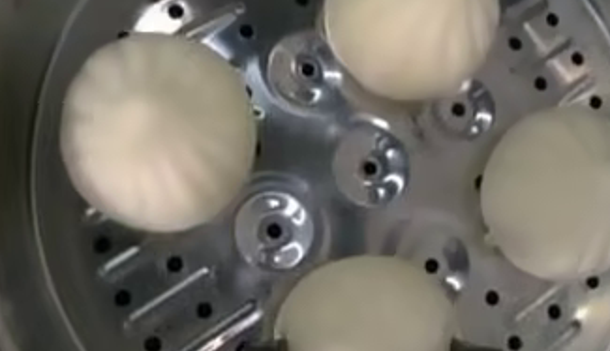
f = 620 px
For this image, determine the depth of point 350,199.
27.0 centimeters
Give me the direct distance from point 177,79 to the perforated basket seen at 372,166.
9.5 centimeters
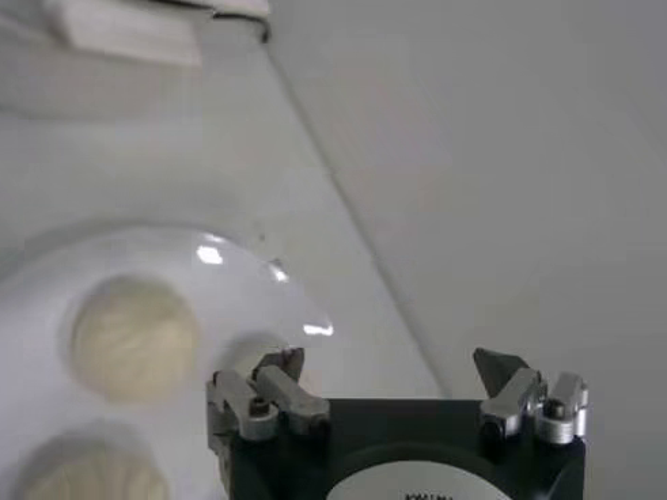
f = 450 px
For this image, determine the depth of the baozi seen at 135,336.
32.9 centimeters
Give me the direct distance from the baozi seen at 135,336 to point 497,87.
41.0 centimeters
